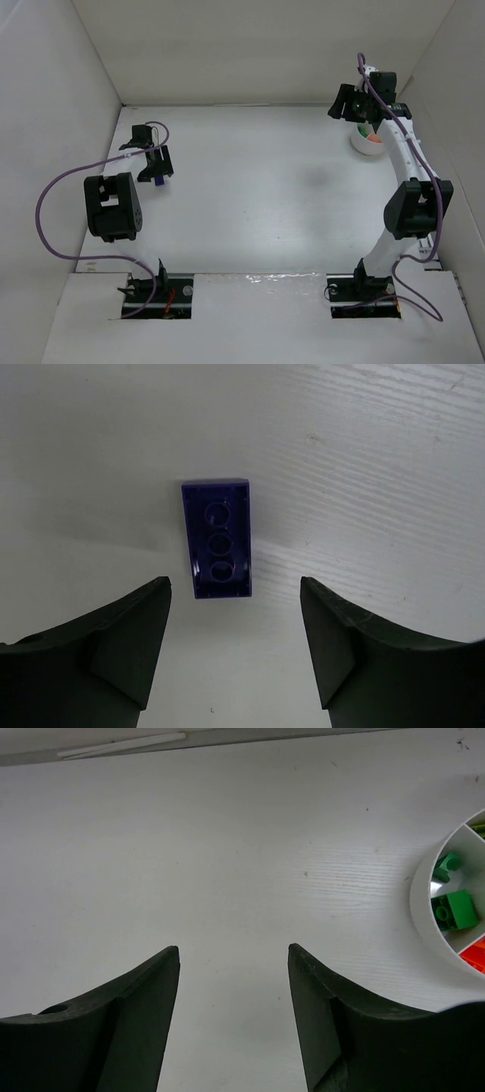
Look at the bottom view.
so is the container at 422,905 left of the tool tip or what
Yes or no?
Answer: No
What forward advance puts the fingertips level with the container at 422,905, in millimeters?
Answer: Approx. 89 mm
